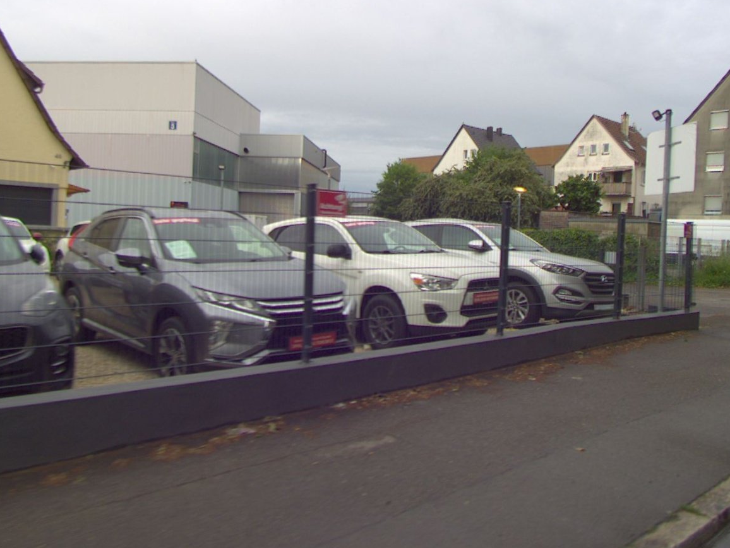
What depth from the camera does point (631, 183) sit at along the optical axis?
57.8 m

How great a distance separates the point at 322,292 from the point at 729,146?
46076 mm

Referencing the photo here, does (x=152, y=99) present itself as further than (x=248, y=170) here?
No

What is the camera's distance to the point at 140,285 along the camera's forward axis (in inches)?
242

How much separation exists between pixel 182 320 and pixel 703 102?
1857 inches

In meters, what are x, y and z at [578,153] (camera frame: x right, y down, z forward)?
(20.84, -11.41, 62.11)

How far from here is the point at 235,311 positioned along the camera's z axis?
205 inches

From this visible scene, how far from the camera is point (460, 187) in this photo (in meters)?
51.1

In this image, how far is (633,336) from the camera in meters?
8.24

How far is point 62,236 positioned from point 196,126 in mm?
40927

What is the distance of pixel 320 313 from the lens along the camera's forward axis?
5.16m

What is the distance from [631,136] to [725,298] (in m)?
51.4

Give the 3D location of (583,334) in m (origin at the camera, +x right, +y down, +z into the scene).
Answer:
(2.48, 0.65, 7.37)

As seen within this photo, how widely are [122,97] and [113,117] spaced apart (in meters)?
1.46

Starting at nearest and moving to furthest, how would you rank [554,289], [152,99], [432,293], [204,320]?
[204,320], [432,293], [554,289], [152,99]

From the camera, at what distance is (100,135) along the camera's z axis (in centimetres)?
4207

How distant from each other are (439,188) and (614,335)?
52.9m

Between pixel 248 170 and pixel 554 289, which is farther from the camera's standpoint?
pixel 248 170

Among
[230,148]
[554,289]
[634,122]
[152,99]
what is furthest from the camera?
[634,122]

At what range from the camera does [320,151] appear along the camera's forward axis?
199 feet

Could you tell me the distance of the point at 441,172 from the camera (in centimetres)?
7370

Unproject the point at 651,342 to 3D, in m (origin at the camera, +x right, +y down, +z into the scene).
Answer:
(3.54, 0.81, 8.04)

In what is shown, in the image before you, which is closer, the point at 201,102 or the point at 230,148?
the point at 201,102
